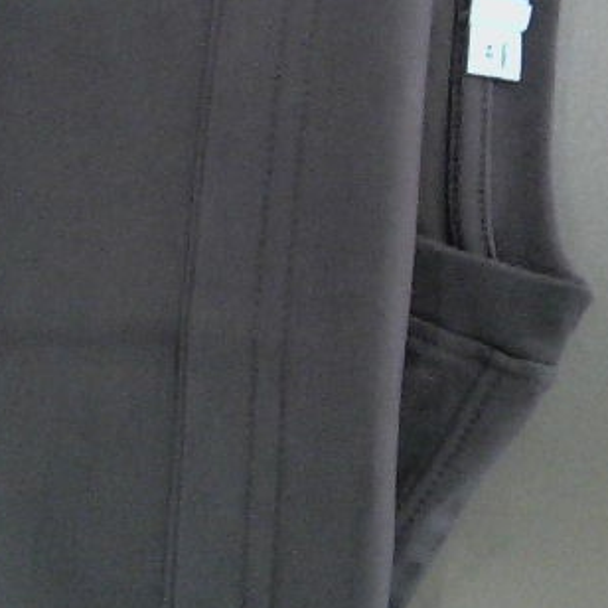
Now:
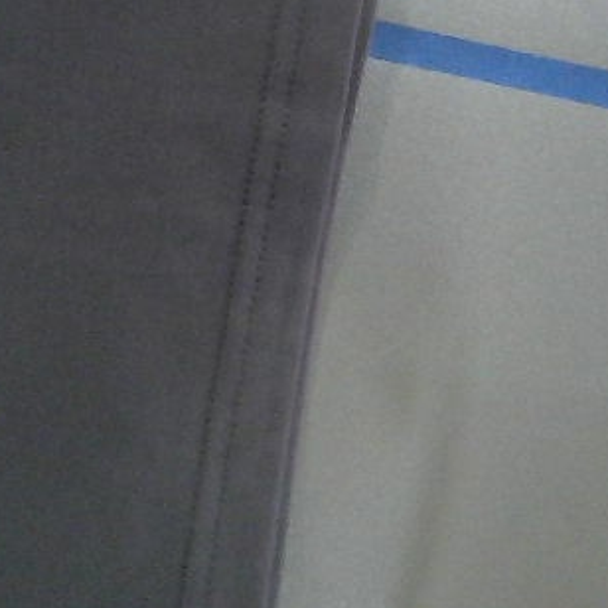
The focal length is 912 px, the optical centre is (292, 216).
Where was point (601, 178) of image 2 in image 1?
out of view
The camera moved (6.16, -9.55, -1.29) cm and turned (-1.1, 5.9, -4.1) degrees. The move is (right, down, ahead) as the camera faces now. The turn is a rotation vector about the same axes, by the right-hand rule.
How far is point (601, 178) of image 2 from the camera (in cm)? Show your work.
Match in image 1: out of view, so can't triangulate
Depth by eye ≈ 23.9 cm
